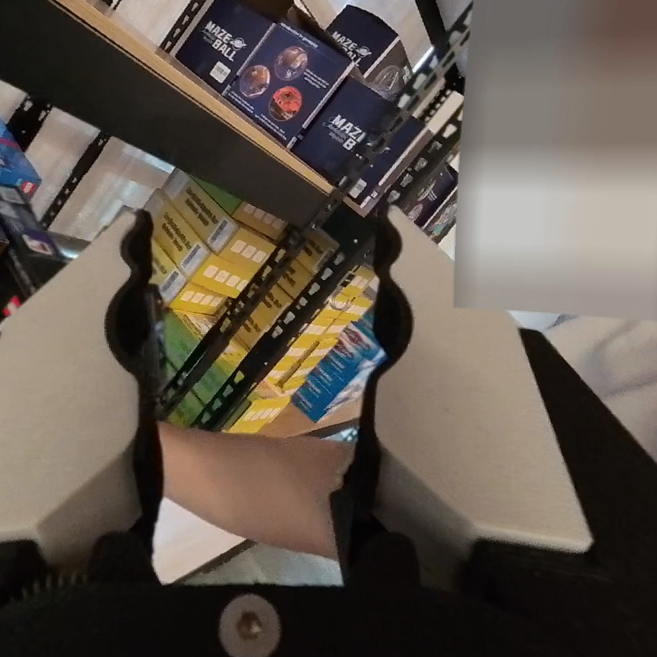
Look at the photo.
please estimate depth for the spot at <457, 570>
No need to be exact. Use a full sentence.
Looking through the camera, the spot at <457, 570> is about 7 cm away.

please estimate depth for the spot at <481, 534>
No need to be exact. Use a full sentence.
Looking through the camera, the spot at <481, 534> is about 7 cm away.

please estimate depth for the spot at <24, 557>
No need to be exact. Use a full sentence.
Looking through the camera, the spot at <24, 557> is about 6 cm away.

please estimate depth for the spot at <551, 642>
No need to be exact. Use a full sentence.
Looking through the camera, the spot at <551, 642> is about 6 cm away.

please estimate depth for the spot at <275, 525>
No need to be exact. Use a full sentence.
Looking through the camera, the spot at <275, 525> is about 45 cm away.

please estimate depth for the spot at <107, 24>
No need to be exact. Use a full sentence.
Looking through the camera, the spot at <107, 24> is about 28 cm away.

